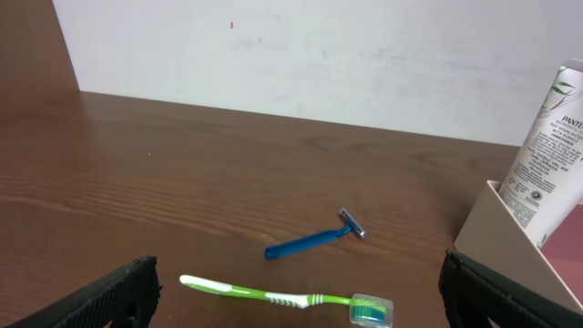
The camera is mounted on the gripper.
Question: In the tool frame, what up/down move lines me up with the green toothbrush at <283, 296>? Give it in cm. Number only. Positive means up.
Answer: -14.6

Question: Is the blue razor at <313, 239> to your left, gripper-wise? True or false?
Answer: False.

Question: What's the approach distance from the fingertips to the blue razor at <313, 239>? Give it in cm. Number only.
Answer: 18.6

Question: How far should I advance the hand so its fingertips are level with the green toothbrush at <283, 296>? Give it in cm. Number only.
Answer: 11.1

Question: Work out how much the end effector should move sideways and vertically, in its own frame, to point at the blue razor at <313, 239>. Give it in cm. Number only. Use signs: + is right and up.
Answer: 2.4, -14.5

